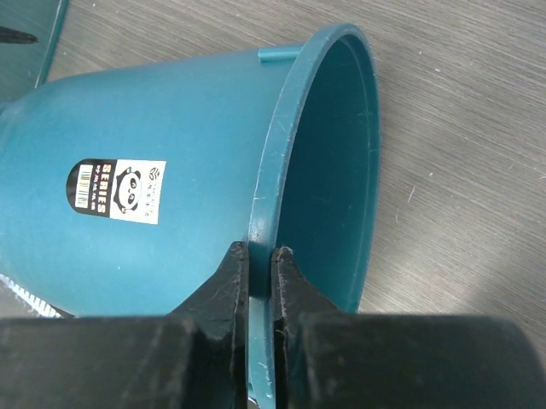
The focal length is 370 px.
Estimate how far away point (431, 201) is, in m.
0.335
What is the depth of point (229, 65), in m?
0.183
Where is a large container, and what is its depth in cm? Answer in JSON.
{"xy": [228, 140], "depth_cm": 15.8}
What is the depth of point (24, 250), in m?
0.224
